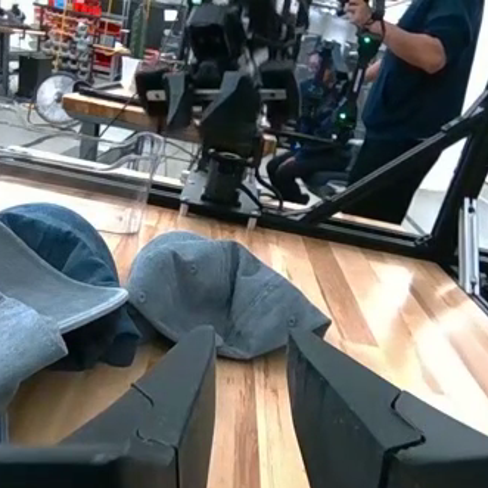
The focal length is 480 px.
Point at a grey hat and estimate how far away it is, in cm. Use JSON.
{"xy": [202, 282], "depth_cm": 42.4}
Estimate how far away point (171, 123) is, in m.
0.51
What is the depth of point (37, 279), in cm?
37.4
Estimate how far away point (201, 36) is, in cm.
51.8
